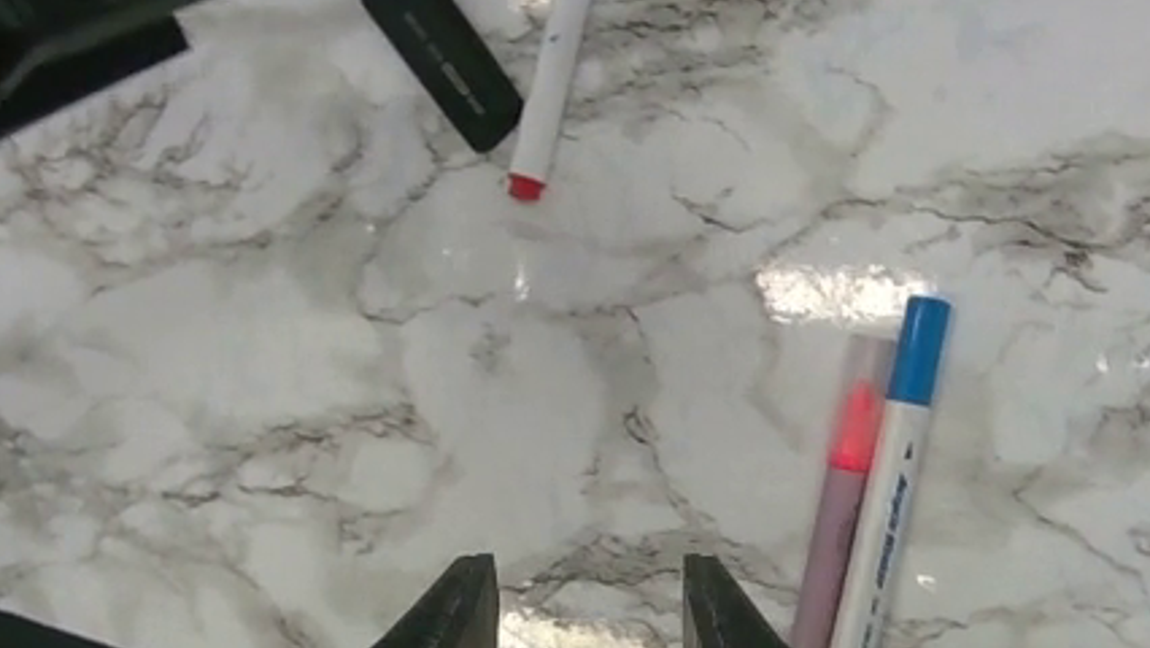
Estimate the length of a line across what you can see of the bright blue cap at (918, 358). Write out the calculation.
True size ≈ 3.1 cm
Edges: (907, 404), (933, 297)
Size in the image = √((933 − 907)² + (404 − 297)²) = 110 px
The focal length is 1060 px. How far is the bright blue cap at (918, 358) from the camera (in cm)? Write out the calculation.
Distance from the camera = focal length × true size / size in the image = 1060 × 3.1 / 110 = 29.9 cm
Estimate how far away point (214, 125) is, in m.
0.41
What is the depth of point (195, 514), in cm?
41.6
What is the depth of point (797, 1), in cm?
32.1
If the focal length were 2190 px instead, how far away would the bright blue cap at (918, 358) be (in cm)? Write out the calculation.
Distance from the camera = focal length × true size / size in the image = 2190 × 3.1 / 110 = 61.7 cm
